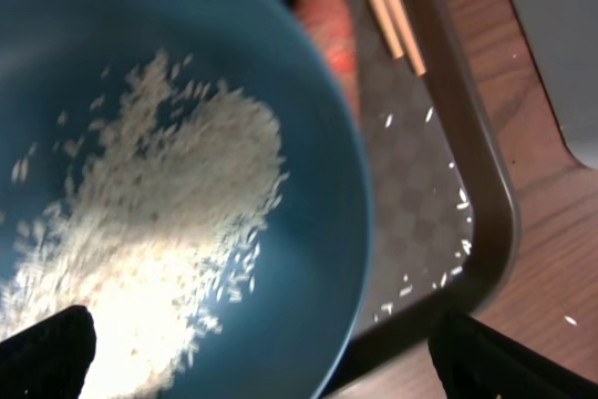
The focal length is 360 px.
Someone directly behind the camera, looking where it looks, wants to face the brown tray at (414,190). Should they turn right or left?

right

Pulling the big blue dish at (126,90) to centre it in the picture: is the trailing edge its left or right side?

left

